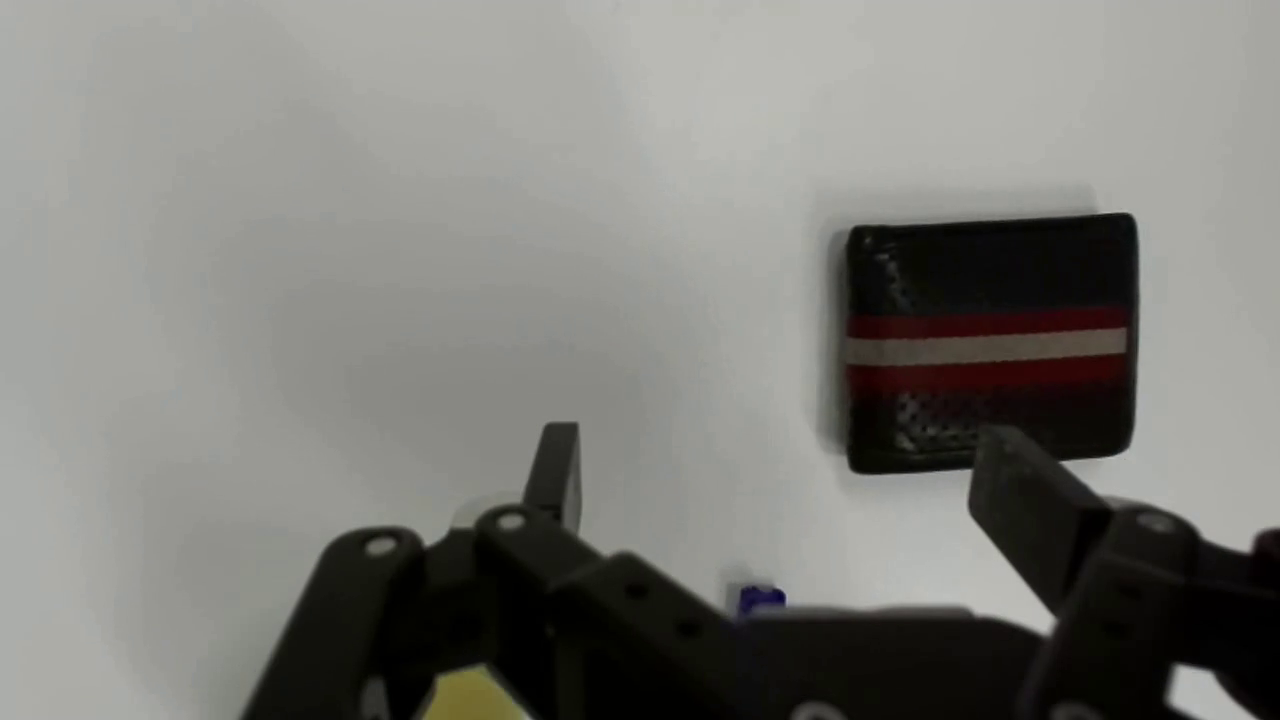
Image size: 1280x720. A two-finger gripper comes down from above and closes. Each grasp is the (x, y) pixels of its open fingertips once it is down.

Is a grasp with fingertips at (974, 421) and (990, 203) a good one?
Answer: Yes

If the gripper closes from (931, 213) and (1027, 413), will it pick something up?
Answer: No

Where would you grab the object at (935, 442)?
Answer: [[978, 428], [983, 197]]

